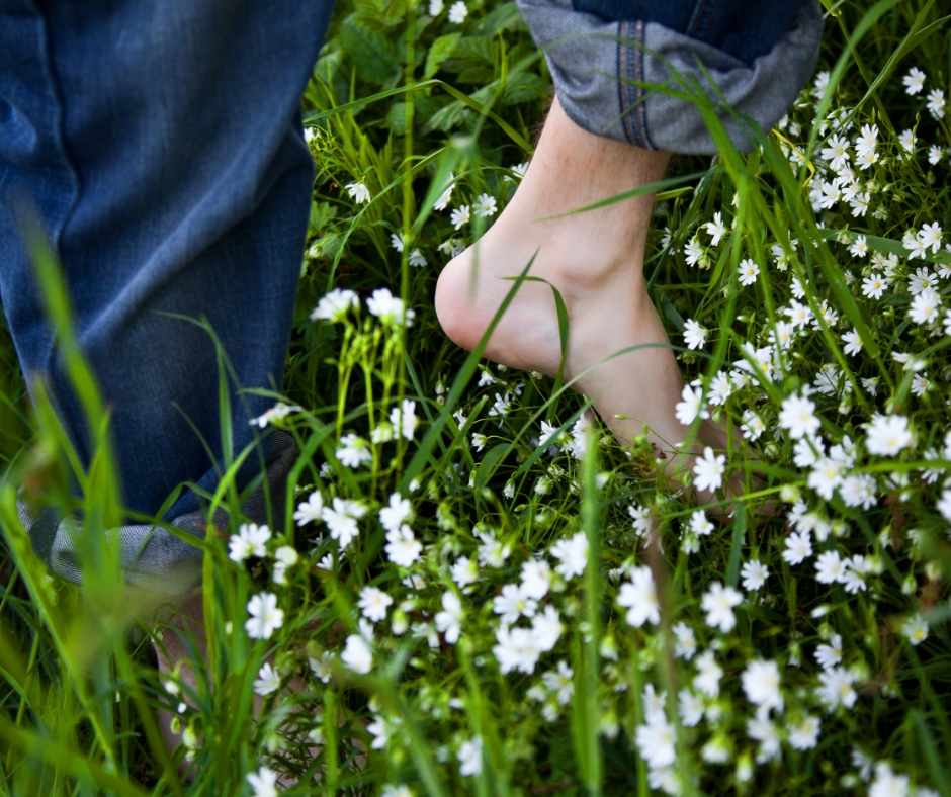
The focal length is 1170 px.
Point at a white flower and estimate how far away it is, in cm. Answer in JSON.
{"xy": [640, 598], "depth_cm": 62.0}
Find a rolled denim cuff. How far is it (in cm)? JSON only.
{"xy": [151, 541], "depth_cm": 79.4}
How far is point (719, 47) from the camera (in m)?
0.742
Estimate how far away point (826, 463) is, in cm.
68.0
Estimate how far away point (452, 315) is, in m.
0.915
